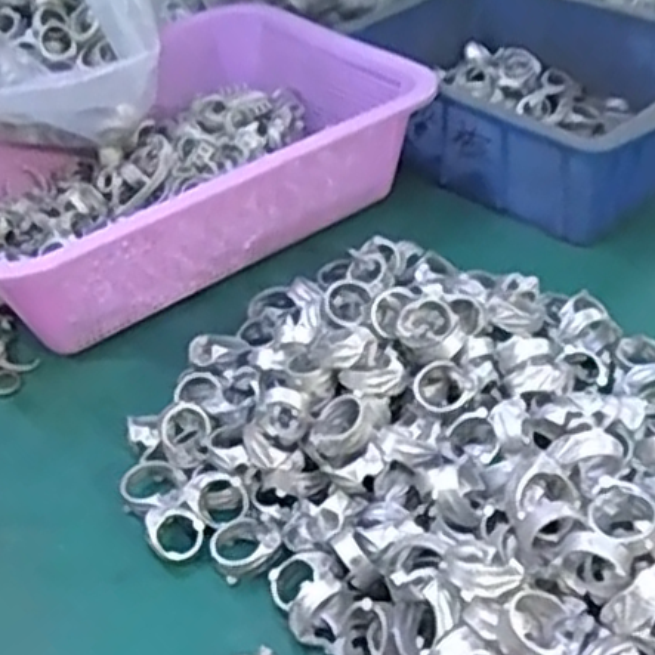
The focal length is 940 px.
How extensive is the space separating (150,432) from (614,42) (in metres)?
0.446

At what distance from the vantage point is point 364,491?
0.391 m

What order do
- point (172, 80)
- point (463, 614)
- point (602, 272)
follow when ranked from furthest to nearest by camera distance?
1. point (172, 80)
2. point (602, 272)
3. point (463, 614)

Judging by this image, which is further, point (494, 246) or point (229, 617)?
point (494, 246)

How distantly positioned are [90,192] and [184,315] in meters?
0.107

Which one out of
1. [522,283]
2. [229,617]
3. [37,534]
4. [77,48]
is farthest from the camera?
[77,48]

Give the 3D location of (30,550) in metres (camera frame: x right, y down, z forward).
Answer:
(-0.132, 0.099, 0.416)

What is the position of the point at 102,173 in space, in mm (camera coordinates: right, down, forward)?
(-144, -98, 612)

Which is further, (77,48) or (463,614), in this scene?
(77,48)

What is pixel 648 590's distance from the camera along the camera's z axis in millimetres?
298

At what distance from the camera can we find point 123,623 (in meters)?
0.380

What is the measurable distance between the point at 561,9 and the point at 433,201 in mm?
196

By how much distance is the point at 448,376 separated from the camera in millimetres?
424

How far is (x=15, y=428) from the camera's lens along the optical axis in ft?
1.568

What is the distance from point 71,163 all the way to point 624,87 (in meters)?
0.384

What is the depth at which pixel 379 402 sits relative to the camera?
16.53 inches

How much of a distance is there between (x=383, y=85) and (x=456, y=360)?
0.236m

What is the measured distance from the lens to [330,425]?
16.11 inches

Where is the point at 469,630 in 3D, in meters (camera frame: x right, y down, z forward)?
(0.048, 0.102, 0.313)

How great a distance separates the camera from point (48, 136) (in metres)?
0.614

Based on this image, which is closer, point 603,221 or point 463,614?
point 463,614

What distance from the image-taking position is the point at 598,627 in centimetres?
30.8
